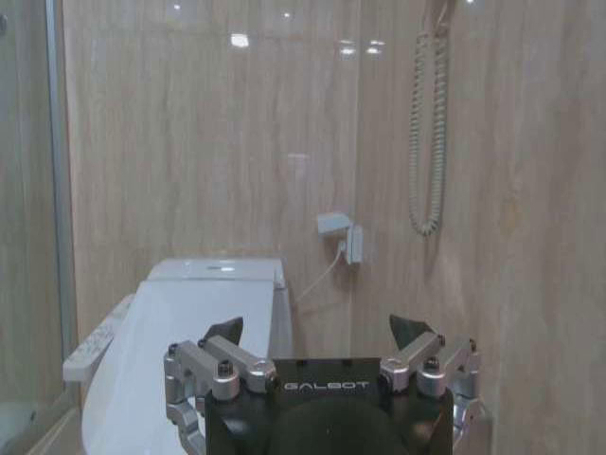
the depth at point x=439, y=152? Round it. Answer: ~49 cm.
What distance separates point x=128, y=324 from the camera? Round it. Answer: ~74 cm.
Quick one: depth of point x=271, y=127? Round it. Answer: ~113 cm.
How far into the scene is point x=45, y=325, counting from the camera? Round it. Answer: ~107 cm.
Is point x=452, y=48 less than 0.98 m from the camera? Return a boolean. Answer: True
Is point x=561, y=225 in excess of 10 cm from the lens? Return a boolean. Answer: True
